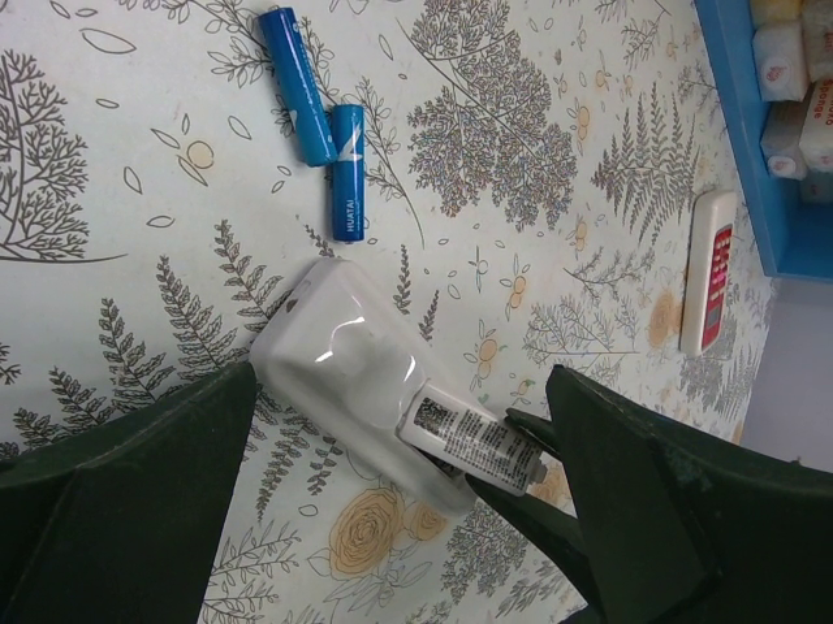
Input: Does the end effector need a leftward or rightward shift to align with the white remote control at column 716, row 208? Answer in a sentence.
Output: That's right.
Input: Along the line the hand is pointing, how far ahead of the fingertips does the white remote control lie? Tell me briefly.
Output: 226 mm ahead.
